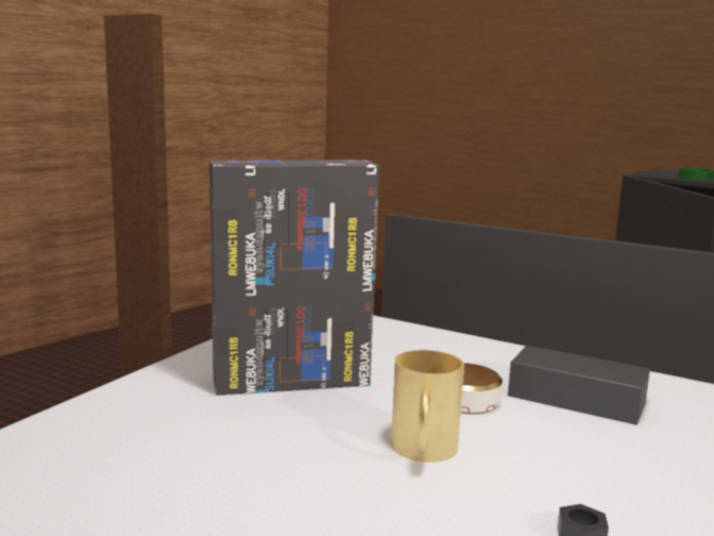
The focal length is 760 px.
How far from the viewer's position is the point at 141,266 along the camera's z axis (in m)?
2.35

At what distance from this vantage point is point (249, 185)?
2.838 feet

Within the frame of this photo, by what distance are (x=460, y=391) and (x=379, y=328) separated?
0.42 meters

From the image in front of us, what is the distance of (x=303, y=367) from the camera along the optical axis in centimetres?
93.7

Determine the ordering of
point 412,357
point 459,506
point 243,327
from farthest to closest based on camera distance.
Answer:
point 243,327, point 412,357, point 459,506

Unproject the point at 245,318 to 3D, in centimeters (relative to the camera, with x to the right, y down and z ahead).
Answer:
(-13.4, 6.1, 90.3)

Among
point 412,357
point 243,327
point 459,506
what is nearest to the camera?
point 459,506

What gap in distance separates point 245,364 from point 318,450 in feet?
0.56

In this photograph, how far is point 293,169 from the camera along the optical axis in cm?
87.4

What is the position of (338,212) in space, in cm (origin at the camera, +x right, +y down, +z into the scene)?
(-2.2, -6.6, 90.0)

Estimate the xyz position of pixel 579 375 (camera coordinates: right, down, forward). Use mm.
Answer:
(261, 127, 906)

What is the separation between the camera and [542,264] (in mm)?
1447

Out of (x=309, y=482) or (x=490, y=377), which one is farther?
(x=490, y=377)

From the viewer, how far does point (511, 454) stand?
0.81m

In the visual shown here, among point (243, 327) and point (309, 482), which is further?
point (243, 327)

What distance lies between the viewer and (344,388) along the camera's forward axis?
3.138 ft

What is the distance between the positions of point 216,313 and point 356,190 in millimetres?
221

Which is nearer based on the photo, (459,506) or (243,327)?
(459,506)

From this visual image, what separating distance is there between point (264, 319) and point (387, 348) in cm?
25.7

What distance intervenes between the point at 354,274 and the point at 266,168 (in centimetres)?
17.0

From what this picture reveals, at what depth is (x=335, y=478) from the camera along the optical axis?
743 mm

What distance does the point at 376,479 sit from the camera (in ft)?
2.44

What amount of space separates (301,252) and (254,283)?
0.07 m
